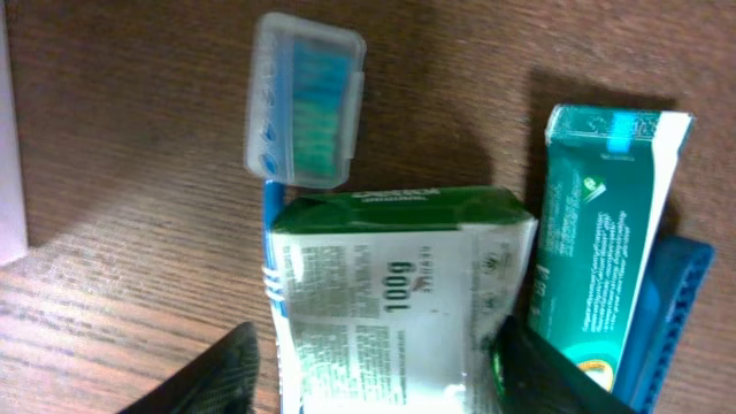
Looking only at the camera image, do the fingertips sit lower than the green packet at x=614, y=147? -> Yes.
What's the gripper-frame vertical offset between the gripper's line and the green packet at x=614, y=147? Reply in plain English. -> The green packet at x=614, y=147 is 0.047 m up.
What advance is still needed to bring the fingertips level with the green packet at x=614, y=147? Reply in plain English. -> 0.013 m more.
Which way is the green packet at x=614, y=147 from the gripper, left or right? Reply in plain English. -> Right!
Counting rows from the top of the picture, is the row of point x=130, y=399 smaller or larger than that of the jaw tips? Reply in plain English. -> The row number is larger for point x=130, y=399.
